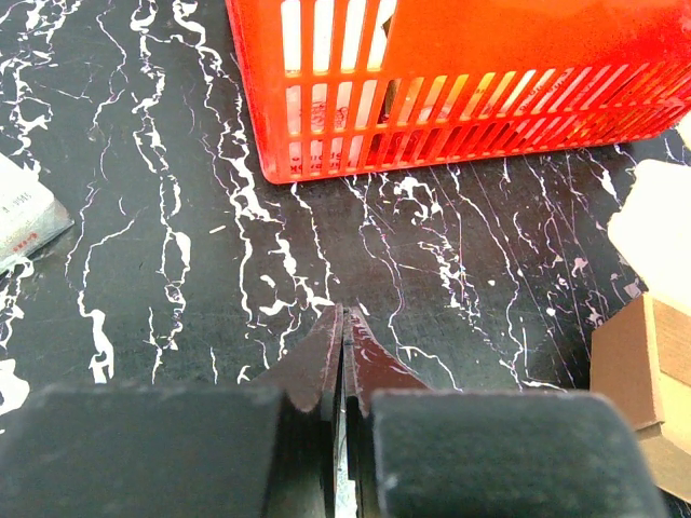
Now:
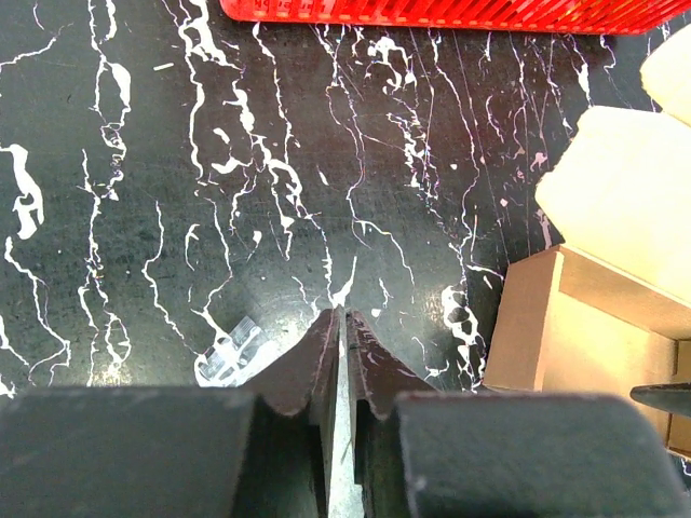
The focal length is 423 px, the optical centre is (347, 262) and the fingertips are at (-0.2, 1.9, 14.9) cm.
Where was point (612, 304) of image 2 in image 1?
out of view
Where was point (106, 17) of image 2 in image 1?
[173, 198]
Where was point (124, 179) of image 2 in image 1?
[183, 330]
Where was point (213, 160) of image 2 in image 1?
[261, 304]
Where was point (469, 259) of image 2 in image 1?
[524, 375]
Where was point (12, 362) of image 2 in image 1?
out of view
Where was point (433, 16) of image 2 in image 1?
[448, 154]
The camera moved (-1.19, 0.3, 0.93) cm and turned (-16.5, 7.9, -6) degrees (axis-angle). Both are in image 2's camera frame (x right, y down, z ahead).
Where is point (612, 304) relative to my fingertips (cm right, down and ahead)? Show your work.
Match in image 1: out of view, so can't triangulate
Estimated depth ≈ 32.1 cm
Right of the camera ≈ 20.4 cm
Down from the camera ≈ 3.2 cm
From the fingertips = (right, down, depth) - fingertips = (20.4, 3.2, 32.1) - (-0.2, 1.9, 14.9) = (20.6, 1.3, 17.2) cm
Between the fingers? no
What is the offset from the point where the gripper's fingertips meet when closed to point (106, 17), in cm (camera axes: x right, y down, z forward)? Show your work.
Match in image 1: (173, 198)
Lens distortion: small, but the point shifts too little to triangulate reliably
Estimated depth ≈ 25.2 cm
Right of the camera ≈ -14.6 cm
Down from the camera ≈ -14.8 cm
From the fingertips = (right, down, depth) - fingertips = (-14.6, -14.8, 25.2) - (-0.2, 1.9, 14.9) = (-14.4, -16.7, 10.3) cm
Between the fingers? no
